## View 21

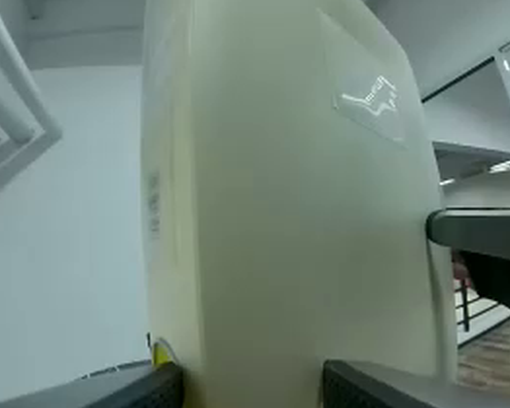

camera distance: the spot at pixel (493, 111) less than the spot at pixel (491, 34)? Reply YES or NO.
NO.

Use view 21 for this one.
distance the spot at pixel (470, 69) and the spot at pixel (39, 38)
Around 3.72 meters.

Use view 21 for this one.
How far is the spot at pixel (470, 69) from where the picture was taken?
Around 2.26 meters.

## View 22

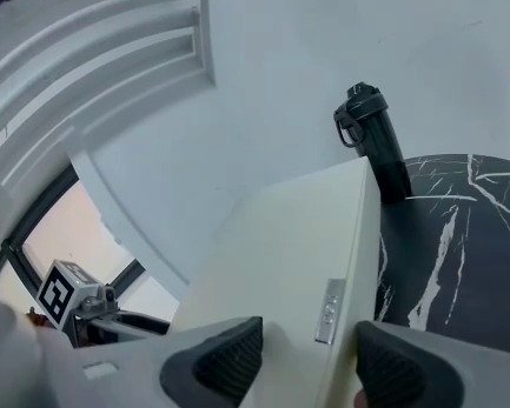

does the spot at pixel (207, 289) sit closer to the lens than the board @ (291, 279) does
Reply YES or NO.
NO.

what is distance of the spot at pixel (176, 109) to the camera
Around 1.24 meters.

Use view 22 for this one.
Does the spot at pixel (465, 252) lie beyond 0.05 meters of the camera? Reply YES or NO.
YES.

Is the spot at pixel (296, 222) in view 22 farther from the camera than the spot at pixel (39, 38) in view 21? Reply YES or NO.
NO.

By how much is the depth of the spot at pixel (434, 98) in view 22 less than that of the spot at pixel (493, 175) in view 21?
3.75 meters.

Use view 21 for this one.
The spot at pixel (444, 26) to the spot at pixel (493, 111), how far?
Around 1.87 meters.

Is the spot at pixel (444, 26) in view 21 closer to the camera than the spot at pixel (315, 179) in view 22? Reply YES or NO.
NO.

